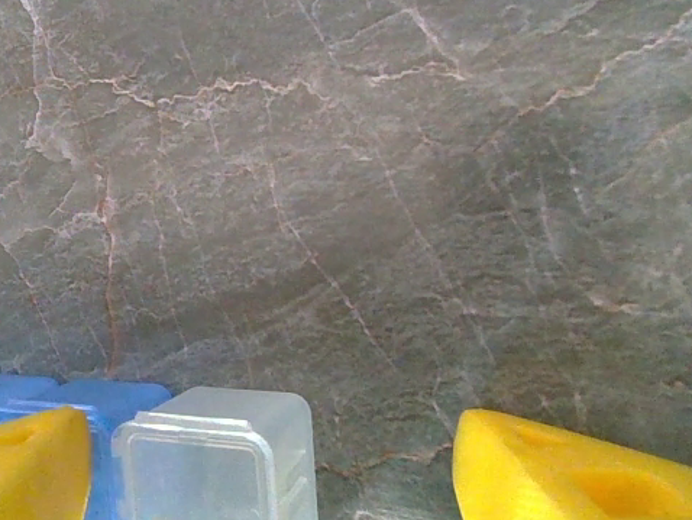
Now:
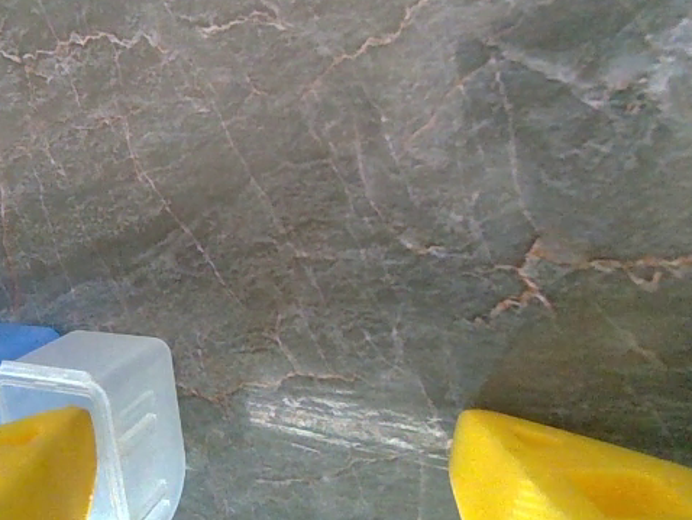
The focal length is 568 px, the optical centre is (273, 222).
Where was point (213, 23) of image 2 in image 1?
[383, 73]
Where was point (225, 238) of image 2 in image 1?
[379, 293]
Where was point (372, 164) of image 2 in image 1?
[558, 217]
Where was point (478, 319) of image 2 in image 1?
[679, 383]
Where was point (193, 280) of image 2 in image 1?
[336, 338]
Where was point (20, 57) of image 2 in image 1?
[155, 101]
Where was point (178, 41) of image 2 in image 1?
[341, 89]
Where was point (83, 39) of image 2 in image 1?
[230, 85]
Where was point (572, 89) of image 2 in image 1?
out of view
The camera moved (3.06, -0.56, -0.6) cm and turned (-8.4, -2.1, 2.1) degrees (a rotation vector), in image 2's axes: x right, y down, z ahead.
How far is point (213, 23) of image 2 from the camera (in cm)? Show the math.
Same point in image 1: (383, 73)
Lens distortion: small
Without the rotation = (383, 73) rotated by (8.4, 2.1, -2.1) degrees = (404, -27)
Shift in x = 404 - 213 = 191 px
Pixels from centre = 404 - 273 = 131 px
Depth = (focal length · move right - pixels from centre · move ahead) / shift = (568 · 3.06 - 131 · (-0.6)) / 191 = (1738.08 - (-78.6)) / 191 = 1816.68 / 191 = 9.5 cm
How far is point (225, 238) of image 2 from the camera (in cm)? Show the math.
Same point in image 1: (379, 293)
Lens distortion: small
Without the rotation = (379, 293) rotated by (8.4, 2.1, -2.1) degrees = (401, 205)
Shift in x = 401 - 225 = 176 px
Pixels from centre = 401 - 273 = 128 px
Depth = (focal length · move right - pixels from centre · move ahead) / shift = (568 · 3.06 - 128 · (-0.6)) / 176 = (1738.08 - (-76.8)) / 176 = 1814.88 / 176 = 10.3 cm
